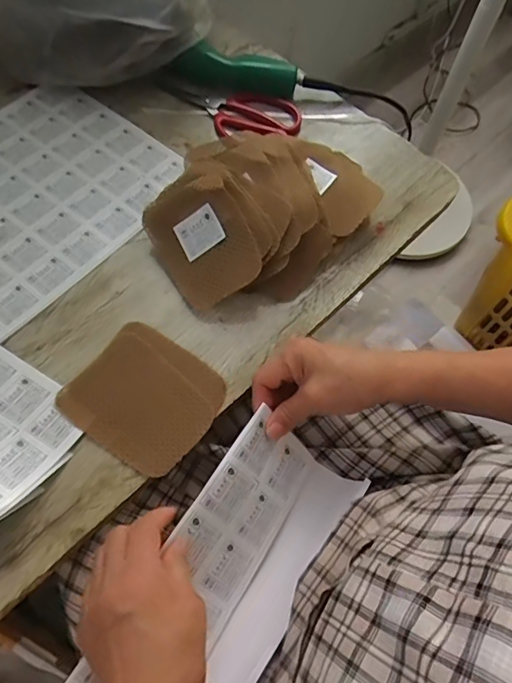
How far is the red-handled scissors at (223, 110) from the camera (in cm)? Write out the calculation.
Opposite edges: (161, 88), (297, 107)
Actual size across the line of sight ≈ 16.7 cm
Size in pixels = sqrt((297 - 161)^2 + (107 - 88)^2) = 137 px
Focal length ≈ 490 px
Depth = focal length * actual size / size in pixels = 490 * 16.7 / 137 = 59.7 cm
